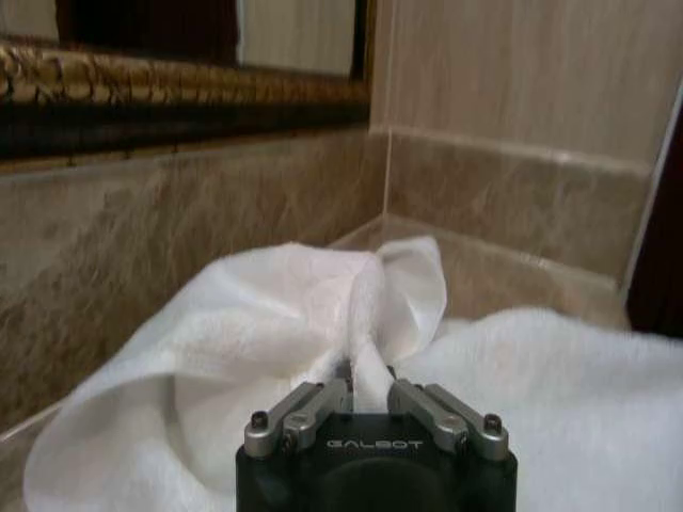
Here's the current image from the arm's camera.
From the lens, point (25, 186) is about 22.2 cm away.
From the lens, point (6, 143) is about 20.6 cm away.
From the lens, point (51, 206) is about 23.4 cm away.
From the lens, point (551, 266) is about 50.2 cm away.
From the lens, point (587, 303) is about 42.8 cm away.
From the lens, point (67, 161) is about 23.6 cm away.
